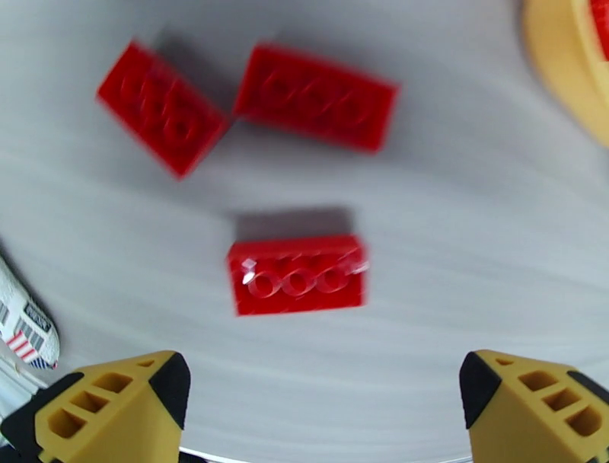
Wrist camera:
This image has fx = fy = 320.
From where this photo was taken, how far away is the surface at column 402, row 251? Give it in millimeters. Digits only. 169
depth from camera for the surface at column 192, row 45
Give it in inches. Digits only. 5
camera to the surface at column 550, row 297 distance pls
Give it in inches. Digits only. 8
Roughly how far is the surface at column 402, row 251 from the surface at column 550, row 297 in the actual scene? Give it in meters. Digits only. 0.15
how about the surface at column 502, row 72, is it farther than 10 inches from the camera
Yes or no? no
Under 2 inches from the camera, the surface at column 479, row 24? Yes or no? no
